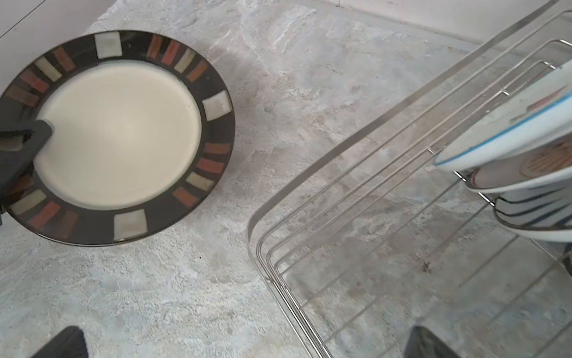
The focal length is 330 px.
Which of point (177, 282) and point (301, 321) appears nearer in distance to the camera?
point (301, 321)

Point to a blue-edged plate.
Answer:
(545,86)

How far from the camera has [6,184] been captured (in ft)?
0.762

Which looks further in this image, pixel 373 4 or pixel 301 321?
pixel 373 4

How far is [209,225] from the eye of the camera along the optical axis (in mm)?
351

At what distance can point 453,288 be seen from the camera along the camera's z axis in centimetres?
32.4

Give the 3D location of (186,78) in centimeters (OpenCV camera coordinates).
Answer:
(-10.7, -9.8, 32.8)

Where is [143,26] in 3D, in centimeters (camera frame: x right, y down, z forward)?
(-23.9, -23.6, 50.3)

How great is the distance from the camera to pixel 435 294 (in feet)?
1.054

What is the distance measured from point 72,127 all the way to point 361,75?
345 mm

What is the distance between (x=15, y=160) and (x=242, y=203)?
0.216 meters

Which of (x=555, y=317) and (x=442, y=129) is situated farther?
(x=442, y=129)

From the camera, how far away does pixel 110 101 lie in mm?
314

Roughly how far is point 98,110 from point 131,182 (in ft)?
0.282

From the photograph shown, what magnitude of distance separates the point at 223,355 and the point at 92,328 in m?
0.135

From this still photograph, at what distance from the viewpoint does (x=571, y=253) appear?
30.2 cm

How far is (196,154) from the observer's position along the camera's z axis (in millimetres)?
299

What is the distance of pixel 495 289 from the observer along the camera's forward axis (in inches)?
12.72
